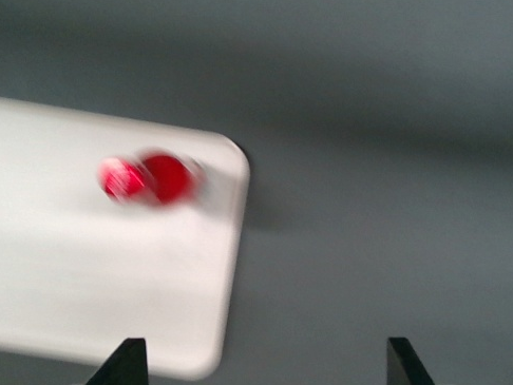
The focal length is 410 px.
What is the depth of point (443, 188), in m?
0.461
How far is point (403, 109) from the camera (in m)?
0.455
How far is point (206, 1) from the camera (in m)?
0.441
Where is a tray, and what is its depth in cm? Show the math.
Position in the image: (40, 280)
Opposite edges: (61, 358), (100, 115)
Size in pixels = √((100 − 61)² + (358 − 115)²) = 246 px
Actual size ≈ 27.7 cm
Distance from the camera = focal length × actual size ÷ size in pixels = 410 × 27.7 ÷ 246 = 46.2 cm
